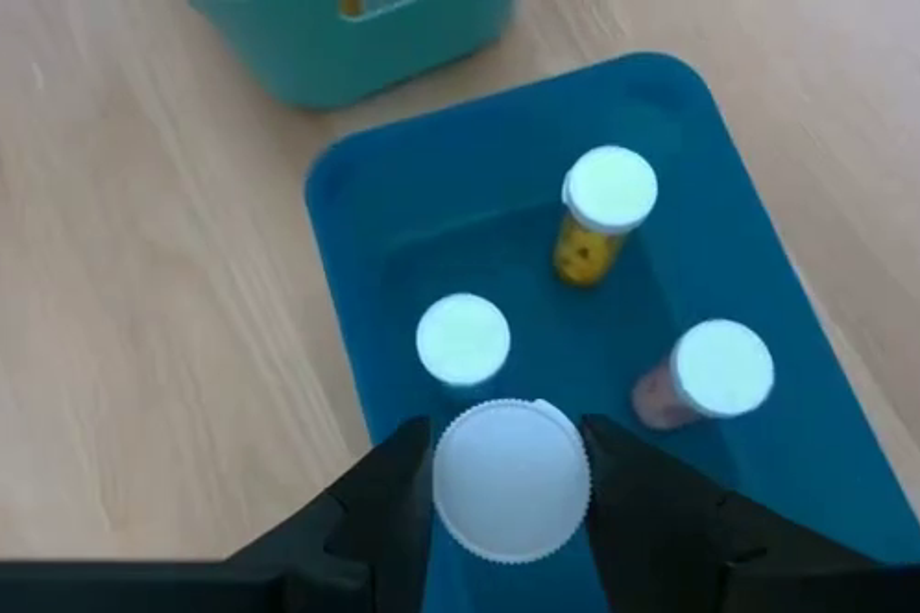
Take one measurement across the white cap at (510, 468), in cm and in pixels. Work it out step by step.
Physical size ≈ 2.6 cm
Endpoints: (510, 399), (510, 562)
Size in the image = 562 − 399 = 163 px
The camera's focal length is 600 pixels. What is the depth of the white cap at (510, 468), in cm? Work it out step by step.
Depth = focal length × physical size ÷ size in the image = 600 × 2.6 ÷ 163 = 9.6 cm
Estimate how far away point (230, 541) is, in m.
0.217
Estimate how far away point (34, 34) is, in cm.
28.0
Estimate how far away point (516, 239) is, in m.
0.239
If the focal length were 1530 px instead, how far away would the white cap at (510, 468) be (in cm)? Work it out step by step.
Depth = focal length × physical size ÷ size in the image = 1530 × 2.6 ÷ 163 = 24.4 cm
